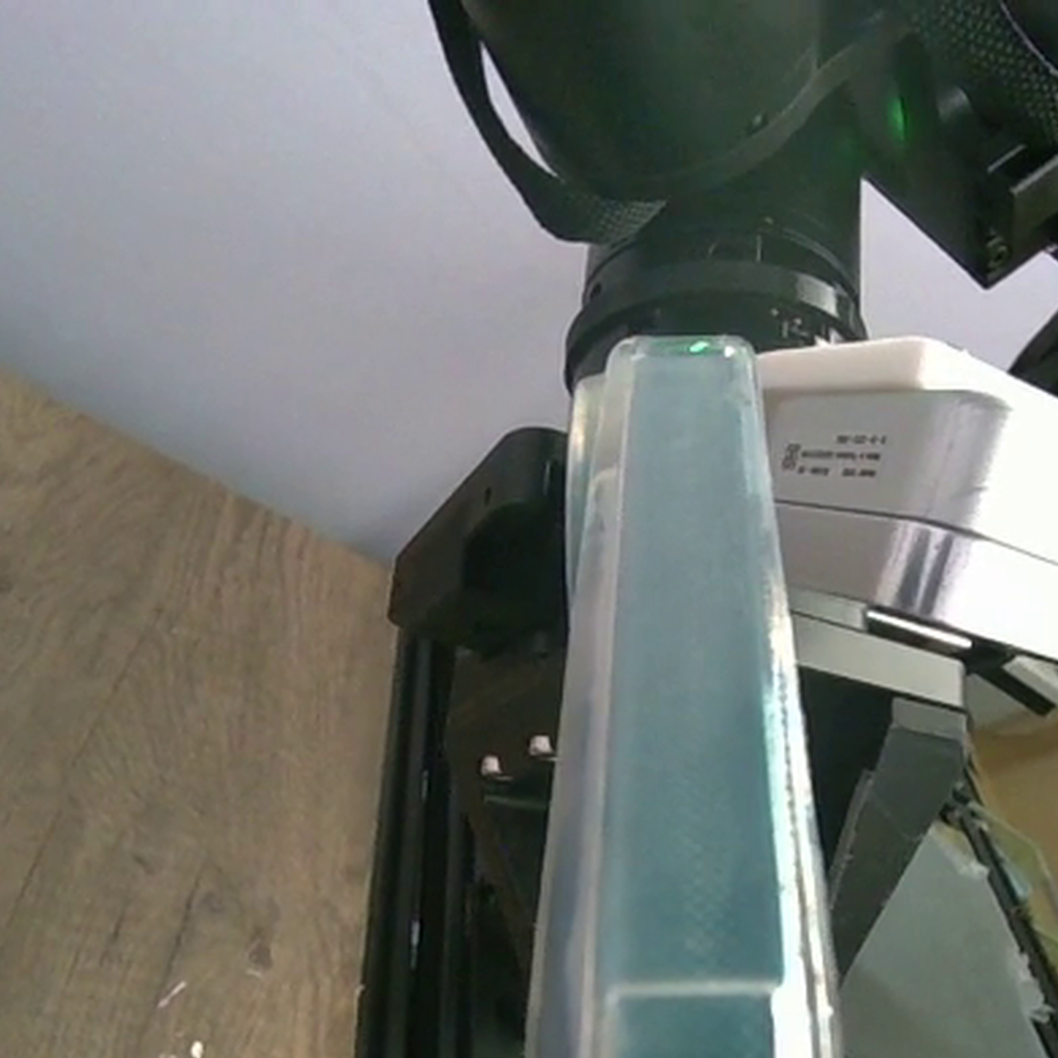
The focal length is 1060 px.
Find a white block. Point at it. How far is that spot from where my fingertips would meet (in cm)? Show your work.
Where the fingertips would meet: at (677, 1045), depth: about 9.5 cm
White block: at (989, 501), depth: about 11.6 cm
Forward = object depth - fingertip depth = 11.6 - 9.5 = 2.1 cm
Right of the fingertips: about 3.4 cm
Down from the fingertips: about -5.2 cm
Distance = sqrt(forward^2 + right^2 + down^2) = sqrt(2.1^2 + 3.4^2 + (-5.2)^2) = 6.6 cm
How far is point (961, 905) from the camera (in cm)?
88.8
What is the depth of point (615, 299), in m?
0.197
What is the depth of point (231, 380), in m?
0.655
